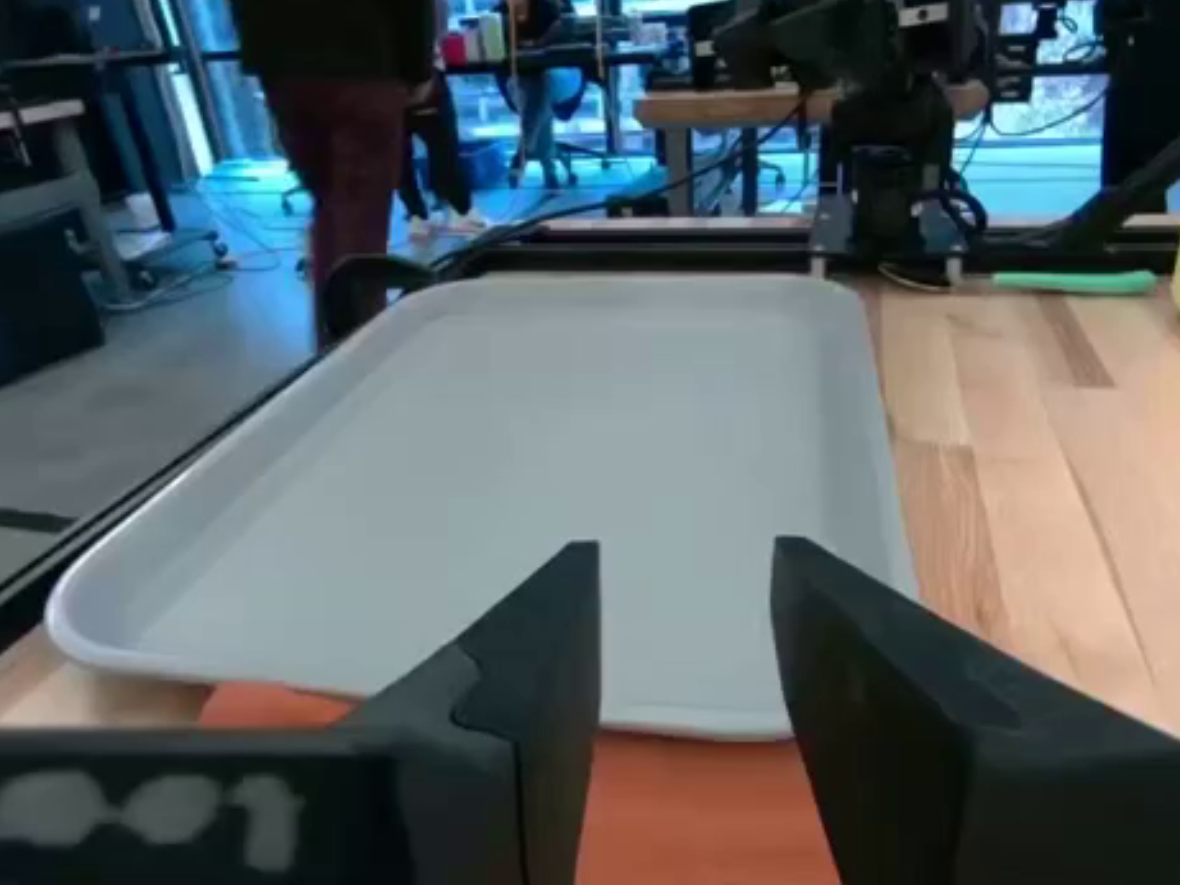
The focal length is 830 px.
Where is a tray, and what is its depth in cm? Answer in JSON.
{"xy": [638, 413], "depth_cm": 49.2}
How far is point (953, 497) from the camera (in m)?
0.395
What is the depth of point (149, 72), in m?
4.205
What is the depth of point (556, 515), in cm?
40.4
